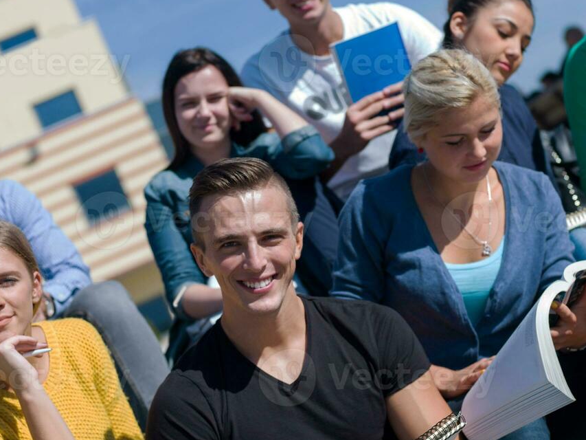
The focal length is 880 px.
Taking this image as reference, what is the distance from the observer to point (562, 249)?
3.17m

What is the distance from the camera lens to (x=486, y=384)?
2520 mm

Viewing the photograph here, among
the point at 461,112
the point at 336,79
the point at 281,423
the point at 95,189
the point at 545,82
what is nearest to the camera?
the point at 281,423

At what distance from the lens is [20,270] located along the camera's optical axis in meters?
2.89

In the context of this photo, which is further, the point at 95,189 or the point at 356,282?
the point at 95,189

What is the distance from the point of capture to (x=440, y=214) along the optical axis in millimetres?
3184

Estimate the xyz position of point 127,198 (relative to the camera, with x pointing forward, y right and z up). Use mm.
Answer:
(24061, -4519, 590)

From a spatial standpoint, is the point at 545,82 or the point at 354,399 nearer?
the point at 354,399

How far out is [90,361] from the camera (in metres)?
2.99

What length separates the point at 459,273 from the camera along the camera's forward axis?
10.1 feet

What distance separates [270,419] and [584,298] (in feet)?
3.38

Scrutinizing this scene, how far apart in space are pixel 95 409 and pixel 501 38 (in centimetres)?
234

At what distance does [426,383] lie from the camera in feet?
8.47

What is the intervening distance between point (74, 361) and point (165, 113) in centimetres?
158

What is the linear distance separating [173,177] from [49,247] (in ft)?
2.09

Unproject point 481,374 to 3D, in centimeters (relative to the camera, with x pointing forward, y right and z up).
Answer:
(278, 59, -49)

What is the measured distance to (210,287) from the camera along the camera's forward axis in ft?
12.3

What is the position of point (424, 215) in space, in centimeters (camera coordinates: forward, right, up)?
(317, 47, 2)

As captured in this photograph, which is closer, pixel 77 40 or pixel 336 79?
pixel 336 79

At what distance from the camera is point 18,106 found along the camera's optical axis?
2540cm

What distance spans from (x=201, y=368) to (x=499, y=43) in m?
2.14

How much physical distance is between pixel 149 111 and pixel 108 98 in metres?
2.27

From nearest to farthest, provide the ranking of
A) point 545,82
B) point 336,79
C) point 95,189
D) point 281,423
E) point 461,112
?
point 281,423, point 461,112, point 336,79, point 545,82, point 95,189
